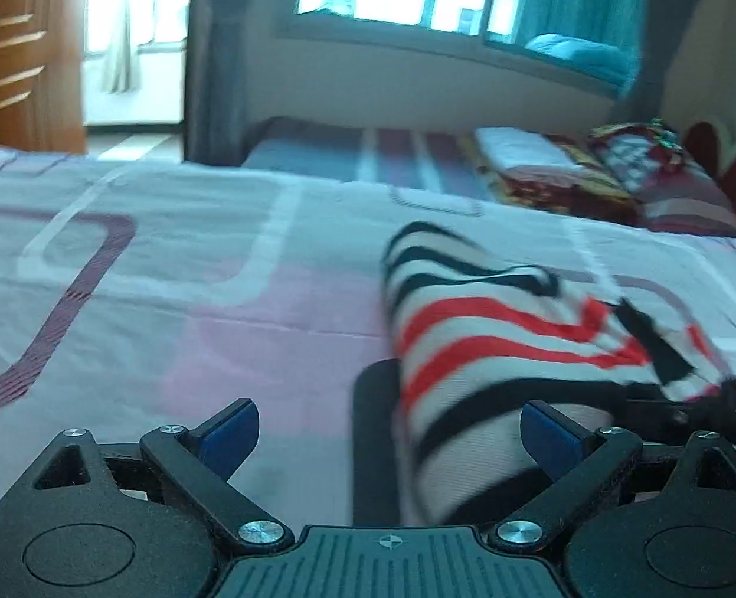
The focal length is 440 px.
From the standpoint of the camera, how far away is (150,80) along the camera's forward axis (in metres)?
2.946

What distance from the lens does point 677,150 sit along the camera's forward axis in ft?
4.341

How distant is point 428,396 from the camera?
0.206 m

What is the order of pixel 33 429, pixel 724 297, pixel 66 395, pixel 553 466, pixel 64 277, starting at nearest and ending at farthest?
pixel 553 466 → pixel 33 429 → pixel 66 395 → pixel 64 277 → pixel 724 297

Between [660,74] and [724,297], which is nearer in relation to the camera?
[724,297]

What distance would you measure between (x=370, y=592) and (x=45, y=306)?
34.8 centimetres

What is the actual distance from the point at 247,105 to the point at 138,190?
1538mm

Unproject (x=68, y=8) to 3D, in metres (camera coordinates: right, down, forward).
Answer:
(-1.564, -1.471, 1.491)

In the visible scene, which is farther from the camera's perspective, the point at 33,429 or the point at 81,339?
the point at 81,339

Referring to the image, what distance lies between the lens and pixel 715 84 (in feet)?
4.932

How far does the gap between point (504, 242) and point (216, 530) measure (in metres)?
0.438

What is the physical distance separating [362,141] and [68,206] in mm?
1414

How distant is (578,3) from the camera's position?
251.9 cm

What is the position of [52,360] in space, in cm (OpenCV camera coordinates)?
(-21.7, 4.2, 24.5)

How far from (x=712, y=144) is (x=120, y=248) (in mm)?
2298

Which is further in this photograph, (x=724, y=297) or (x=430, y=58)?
(x=430, y=58)

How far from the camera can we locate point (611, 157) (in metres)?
1.523

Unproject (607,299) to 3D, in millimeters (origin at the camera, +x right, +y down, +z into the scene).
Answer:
(237, 0, 393)

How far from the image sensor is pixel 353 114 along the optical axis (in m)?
1.821

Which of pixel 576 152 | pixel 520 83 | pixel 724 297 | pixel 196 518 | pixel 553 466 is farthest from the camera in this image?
pixel 520 83

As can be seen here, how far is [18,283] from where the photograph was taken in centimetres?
29.4

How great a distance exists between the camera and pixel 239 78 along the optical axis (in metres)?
1.655

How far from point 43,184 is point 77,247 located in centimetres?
19.3
